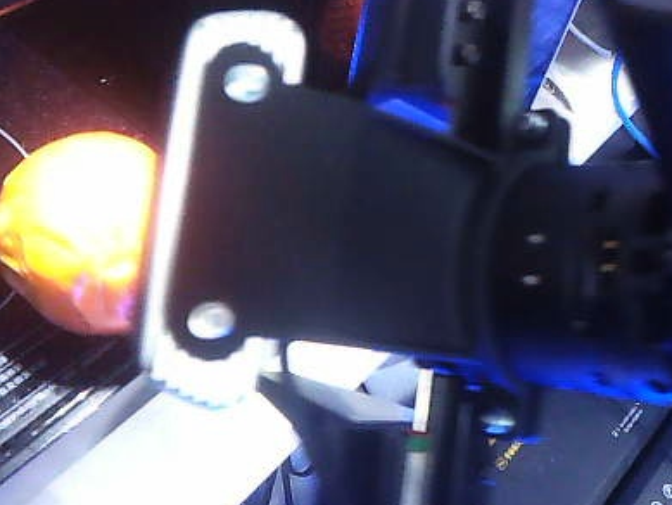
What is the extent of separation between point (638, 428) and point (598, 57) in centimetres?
34.2

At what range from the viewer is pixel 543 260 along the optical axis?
16.9 cm

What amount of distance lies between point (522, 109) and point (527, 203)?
0.047 metres

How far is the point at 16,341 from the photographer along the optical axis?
33.1cm

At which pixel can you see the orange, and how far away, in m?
(76, 232), 0.288 m

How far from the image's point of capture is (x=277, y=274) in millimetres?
150

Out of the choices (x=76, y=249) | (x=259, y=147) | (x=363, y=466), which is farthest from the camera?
(x=76, y=249)

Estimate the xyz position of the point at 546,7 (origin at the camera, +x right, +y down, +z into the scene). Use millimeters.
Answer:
(92, -107, 339)

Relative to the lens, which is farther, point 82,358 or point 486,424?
point 82,358

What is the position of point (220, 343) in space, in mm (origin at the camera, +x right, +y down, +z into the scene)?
(-21, 17, 147)

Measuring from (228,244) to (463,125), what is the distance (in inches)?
3.29

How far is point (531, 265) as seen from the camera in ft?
0.560

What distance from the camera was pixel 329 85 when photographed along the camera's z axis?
1.093 feet

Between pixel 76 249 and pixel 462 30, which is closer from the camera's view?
pixel 462 30

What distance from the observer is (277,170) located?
15.0 centimetres

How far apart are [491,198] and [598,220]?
0.086 ft

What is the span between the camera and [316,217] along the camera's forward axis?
6.02 inches

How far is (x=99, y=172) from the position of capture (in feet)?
0.980
